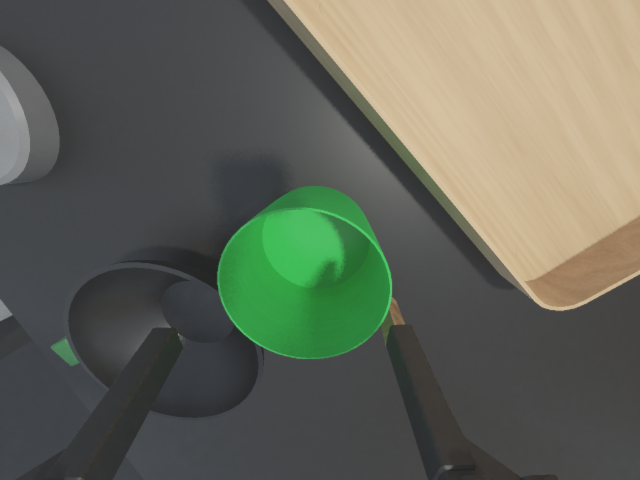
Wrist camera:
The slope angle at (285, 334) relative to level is 90 deg.
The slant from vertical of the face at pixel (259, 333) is 0 deg.
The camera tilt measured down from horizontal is 69 deg.
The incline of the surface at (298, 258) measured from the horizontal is 0 deg.
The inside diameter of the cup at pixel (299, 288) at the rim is 8.0 cm.
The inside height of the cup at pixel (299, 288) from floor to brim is 6.6 cm.
